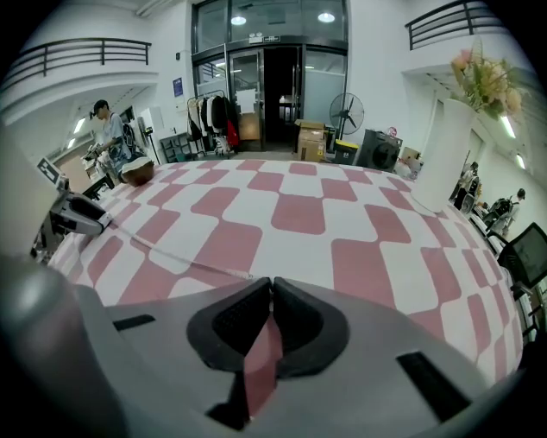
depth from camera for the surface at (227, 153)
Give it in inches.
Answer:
~109.9 inches
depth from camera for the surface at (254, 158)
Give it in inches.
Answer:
~104.7 inches
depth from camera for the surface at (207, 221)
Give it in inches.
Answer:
~6.7 inches
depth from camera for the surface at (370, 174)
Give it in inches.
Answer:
~11.7 inches
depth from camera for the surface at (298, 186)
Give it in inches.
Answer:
~9.4 inches
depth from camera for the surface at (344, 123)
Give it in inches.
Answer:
~78.4 inches
